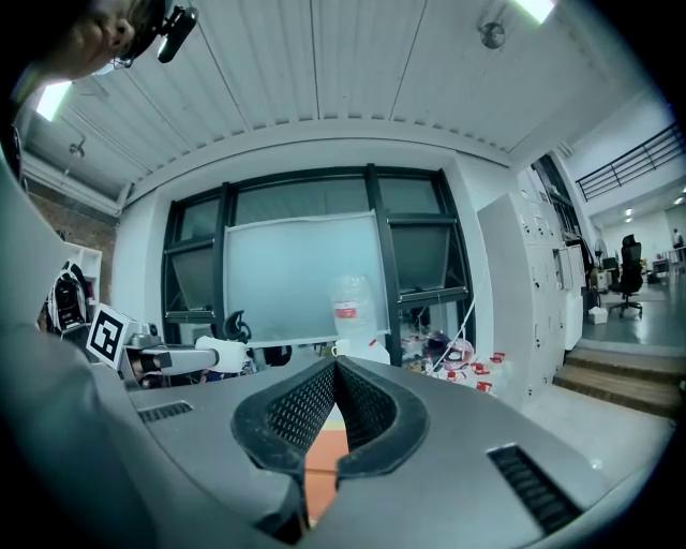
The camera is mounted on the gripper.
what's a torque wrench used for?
it's used to tighten bolts or nuts to a specific amount of torque.
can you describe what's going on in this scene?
it's a fisheye view from a gripper inside a bright indoor space with a white ceiling and dark-framed windows. there are white lockers and wooden steps on the right, with an office chair beyond them. part of a person's face shows at the top left.
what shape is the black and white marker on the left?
it's a square, tilted a little to one side.
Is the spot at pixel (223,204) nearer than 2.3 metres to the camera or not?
yep
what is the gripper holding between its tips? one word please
nothing
